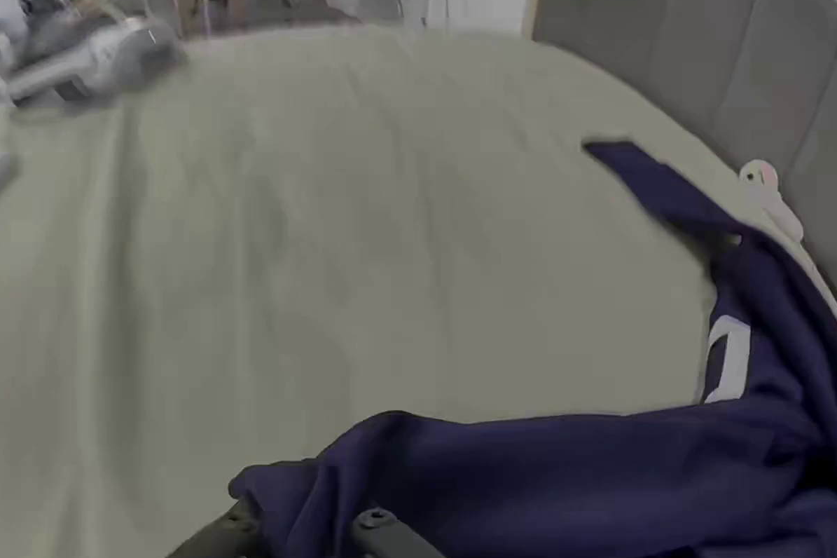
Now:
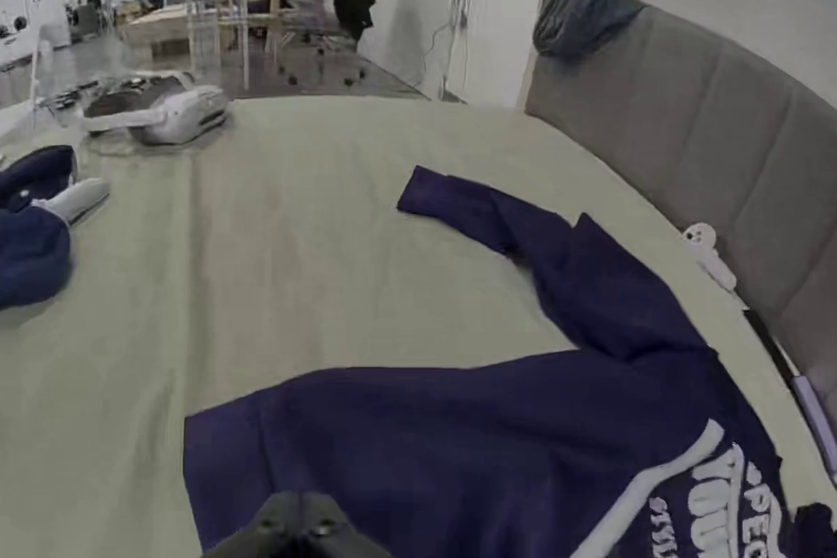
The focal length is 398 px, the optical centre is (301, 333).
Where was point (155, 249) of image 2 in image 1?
[62, 237]
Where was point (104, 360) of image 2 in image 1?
out of view
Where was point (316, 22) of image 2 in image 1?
out of view
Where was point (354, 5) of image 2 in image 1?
out of view
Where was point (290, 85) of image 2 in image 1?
hidden
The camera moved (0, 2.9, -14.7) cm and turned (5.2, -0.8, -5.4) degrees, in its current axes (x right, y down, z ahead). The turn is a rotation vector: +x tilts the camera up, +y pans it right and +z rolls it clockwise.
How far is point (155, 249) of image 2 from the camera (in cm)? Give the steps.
Same point in image 1: (62, 237)
Lens distortion: too large to triangulate
Depth ~ 38.3 cm
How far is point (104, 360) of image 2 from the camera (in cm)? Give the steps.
Same point in image 1: out of view, so can't triangulate
Depth ~ 28.9 cm
